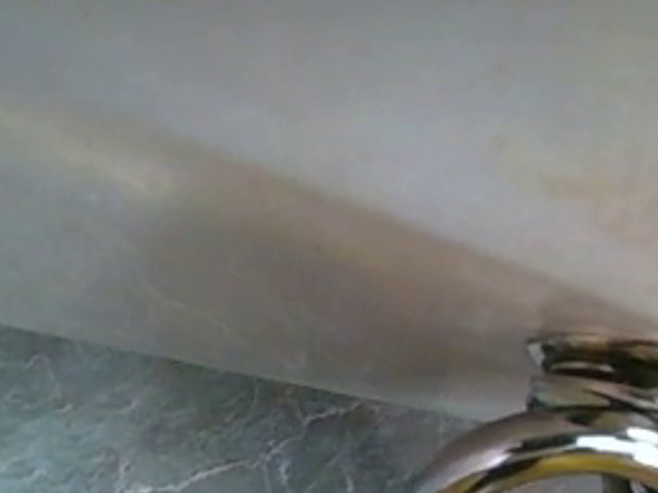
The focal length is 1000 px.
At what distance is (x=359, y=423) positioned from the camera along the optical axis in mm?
167

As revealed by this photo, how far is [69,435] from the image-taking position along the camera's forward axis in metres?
0.139

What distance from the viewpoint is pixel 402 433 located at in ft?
0.566

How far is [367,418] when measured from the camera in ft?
0.551

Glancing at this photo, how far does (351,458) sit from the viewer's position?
16.7cm

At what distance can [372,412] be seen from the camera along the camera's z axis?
0.553 feet

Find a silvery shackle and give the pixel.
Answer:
[534, 456]
